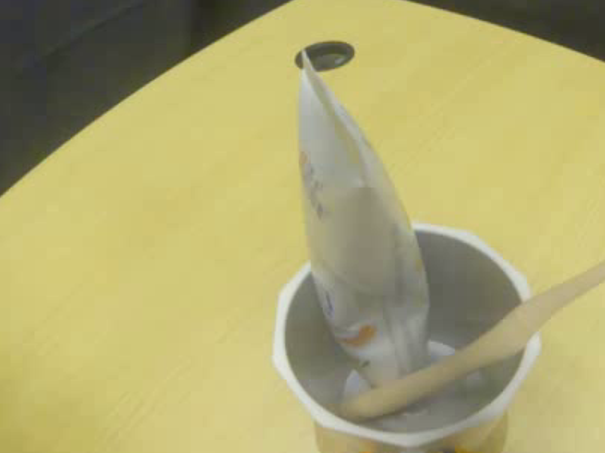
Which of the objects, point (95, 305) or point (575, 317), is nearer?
point (575, 317)

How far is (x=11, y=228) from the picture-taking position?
0.364 meters

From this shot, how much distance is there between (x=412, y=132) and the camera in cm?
34.2

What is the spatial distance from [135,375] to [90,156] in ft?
0.760

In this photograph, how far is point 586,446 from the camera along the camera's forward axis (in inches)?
7.26

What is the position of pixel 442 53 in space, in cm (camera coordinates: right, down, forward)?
(11.8, -17.9, 40.7)

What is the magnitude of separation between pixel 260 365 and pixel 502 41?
1.267 ft

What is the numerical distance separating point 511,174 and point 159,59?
73.6 centimetres

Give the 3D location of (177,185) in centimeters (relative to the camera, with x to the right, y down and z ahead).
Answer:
(-9.1, -3.5, 35.0)

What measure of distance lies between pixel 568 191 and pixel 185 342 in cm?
25.7

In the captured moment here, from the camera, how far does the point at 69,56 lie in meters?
0.725

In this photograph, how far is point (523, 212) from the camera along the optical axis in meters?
0.280

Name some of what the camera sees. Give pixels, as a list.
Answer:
- cup [403, 404]

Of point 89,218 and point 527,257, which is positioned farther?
point 89,218

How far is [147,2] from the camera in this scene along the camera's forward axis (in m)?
0.760

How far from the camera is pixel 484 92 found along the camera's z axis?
362 mm

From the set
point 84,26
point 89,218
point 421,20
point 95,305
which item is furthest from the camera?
point 84,26

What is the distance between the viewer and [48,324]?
294 mm
